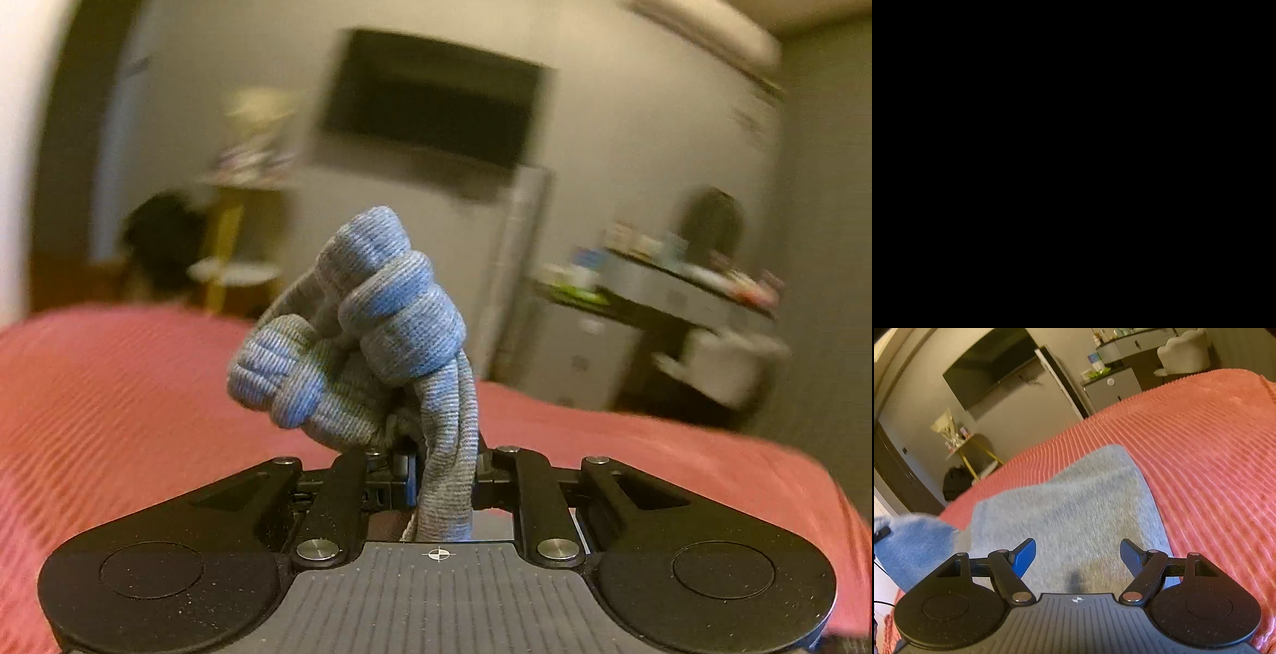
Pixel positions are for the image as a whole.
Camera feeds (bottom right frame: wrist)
Prompt: what depth is the dark bag at [957, 481] at
[m]
Response: Around 1.85 m

Prompt: Which is closest to the camera between the coral ribbed bedspread at [1200, 453] and the spot at pixel [996, 453]?
Response: The coral ribbed bedspread at [1200, 453]

Prompt: Depth comparison between the white cabinet at [1110, 390] and the spot at pixel [1200, 412]: which is farther?
Response: The white cabinet at [1110, 390]

Prompt: Give me the difference in range between the spot at pixel [1020, 452] and the wall TV at [991, 365], the first being farther. [m]
Response: Around 0.74 m

Prompt: How far would I have to move to get from the coral ribbed bedspread at [1200, 453] to the dark bag at [957, 481] in a straight line in m?
Response: Around 2.30 m

Prompt: How far back from the lens is the spot at pixel [1043, 467] in m?
Response: Around 0.44 m

Prompt: Judging from the image, how far is the white cabinet at [1110, 390] from the spot at pixel [1043, 467] in m?
Response: Around 1.12 m

